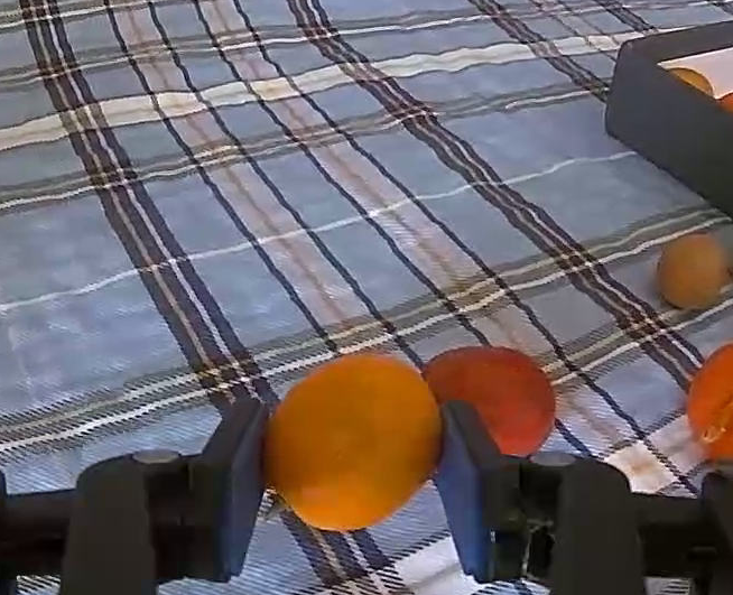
> So how far away from us is the surface at (562, 560) in this picture? Roughly is fine.
84 mm
> Where along the depth axis is the surface at (444, 136), counting from the camera? Roughly is fine.
330 mm
> What's the depth of the surface at (429, 575) in this frame? Roughly is fine.
191 mm
> Is the surface at (34, 312) farther from the camera than the surface at (406, 415), or is it the other way around?
the surface at (34, 312)
> how far is it the surface at (444, 136) to the surface at (535, 319)
Roughly is fine.
103 mm
